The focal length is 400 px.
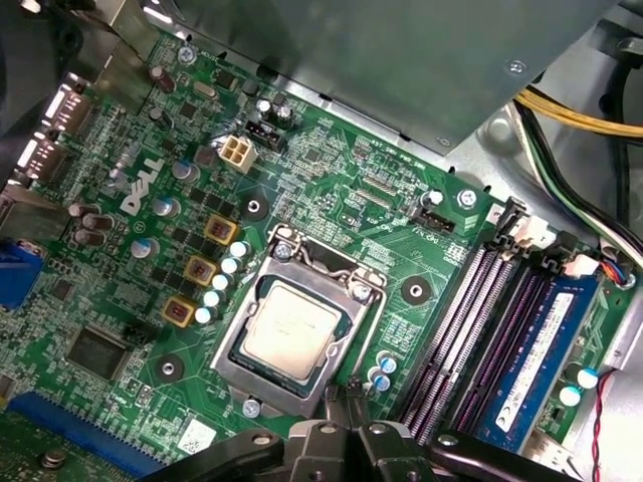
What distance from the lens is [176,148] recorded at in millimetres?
168

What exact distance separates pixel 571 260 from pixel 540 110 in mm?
57

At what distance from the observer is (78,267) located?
16.5 centimetres

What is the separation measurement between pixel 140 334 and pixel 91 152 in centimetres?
8.0

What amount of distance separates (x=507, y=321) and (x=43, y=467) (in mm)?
174

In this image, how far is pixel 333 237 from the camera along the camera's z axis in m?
0.17

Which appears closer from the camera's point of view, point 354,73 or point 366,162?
point 354,73

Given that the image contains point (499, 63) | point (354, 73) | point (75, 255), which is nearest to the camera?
point (499, 63)

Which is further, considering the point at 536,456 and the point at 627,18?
the point at 627,18

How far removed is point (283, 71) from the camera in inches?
6.83

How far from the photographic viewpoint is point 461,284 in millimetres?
160

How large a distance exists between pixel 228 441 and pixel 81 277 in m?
0.11

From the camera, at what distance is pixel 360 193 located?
0.545 ft

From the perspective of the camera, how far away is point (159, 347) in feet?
0.54

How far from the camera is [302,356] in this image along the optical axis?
0.516 feet

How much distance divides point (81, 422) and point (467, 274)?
0.17m

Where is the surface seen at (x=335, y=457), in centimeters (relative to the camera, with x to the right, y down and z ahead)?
(0.3, 4.9, 9.1)

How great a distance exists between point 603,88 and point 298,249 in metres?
0.15

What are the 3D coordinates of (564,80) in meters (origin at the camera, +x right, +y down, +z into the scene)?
(0.110, -0.075, 0.178)

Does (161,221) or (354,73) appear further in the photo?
(161,221)

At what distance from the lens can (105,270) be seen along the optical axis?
0.17m

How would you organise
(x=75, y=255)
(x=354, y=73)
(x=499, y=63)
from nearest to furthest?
(x=499, y=63) < (x=354, y=73) < (x=75, y=255)

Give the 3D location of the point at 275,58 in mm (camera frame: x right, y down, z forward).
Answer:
(-19, -78, 164)
